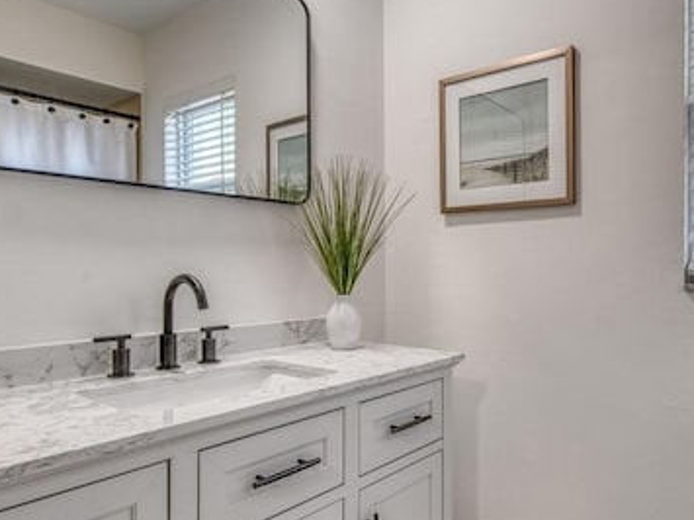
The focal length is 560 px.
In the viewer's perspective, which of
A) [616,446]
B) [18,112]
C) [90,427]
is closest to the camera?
[90,427]

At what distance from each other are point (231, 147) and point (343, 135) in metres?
0.47

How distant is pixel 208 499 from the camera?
3.17ft

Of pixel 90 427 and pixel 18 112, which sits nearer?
pixel 90 427

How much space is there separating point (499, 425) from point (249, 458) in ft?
3.33

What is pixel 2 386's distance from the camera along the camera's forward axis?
3.99 ft

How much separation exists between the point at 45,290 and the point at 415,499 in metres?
1.00

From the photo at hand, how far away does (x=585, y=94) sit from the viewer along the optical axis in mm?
1558

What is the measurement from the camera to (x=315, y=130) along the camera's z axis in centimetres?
186

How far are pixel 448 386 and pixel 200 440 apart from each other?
0.78m

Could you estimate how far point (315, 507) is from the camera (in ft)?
3.76

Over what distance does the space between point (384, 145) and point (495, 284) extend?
0.69 meters

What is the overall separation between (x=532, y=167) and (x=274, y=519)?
1.21 m

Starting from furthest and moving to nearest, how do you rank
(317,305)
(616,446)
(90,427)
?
(317,305) → (616,446) → (90,427)

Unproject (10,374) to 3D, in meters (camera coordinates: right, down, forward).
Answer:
(-0.70, 0.24, 1.23)

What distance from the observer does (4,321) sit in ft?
4.06

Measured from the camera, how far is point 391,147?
6.80 ft

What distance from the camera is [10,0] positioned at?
1.27 m

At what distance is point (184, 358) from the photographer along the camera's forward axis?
4.94 ft

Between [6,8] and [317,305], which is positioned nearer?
[6,8]

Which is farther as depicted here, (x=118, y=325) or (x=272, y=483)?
(x=118, y=325)

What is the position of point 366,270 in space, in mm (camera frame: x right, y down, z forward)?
(79, 41, 2017)

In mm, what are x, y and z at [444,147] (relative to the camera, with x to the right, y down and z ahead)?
(341, -383, 1879)
